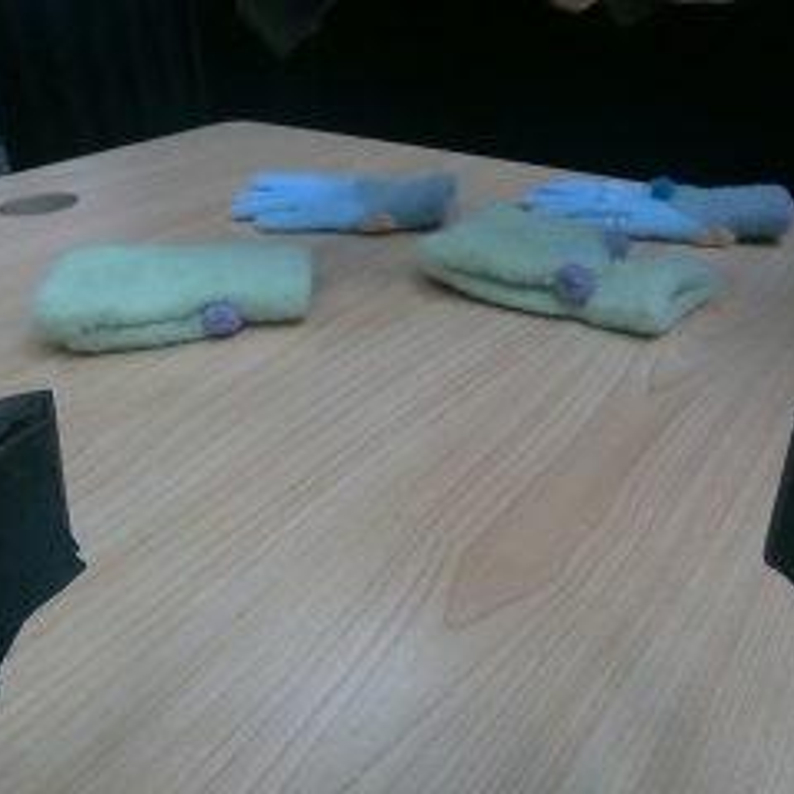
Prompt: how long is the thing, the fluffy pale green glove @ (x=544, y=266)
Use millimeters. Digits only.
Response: 115

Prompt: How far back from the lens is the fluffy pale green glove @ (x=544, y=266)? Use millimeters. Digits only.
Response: 293

